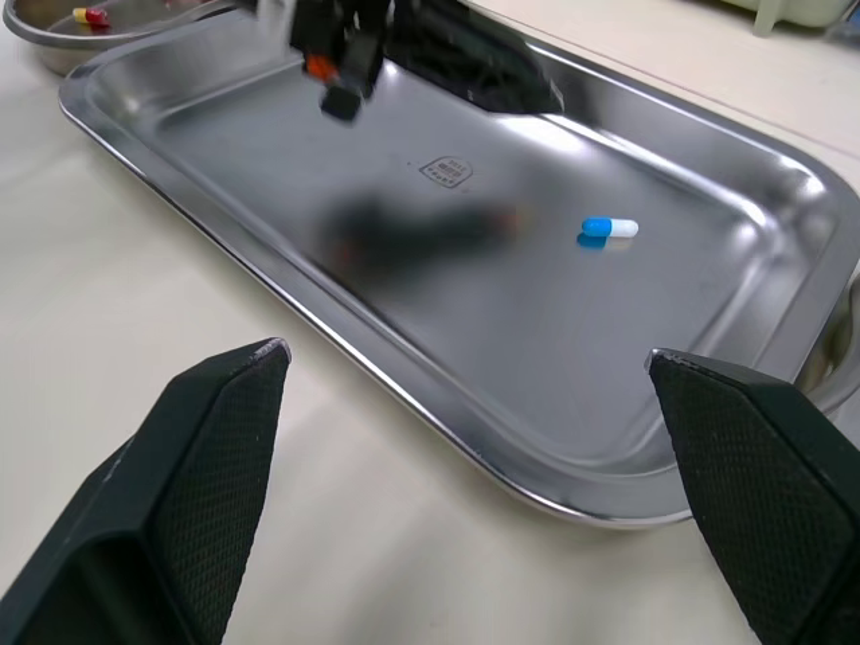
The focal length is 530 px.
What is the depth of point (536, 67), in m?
0.200
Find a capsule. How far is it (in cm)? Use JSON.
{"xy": [595, 227], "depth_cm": 21.1}
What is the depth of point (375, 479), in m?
0.146
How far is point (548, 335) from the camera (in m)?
0.183
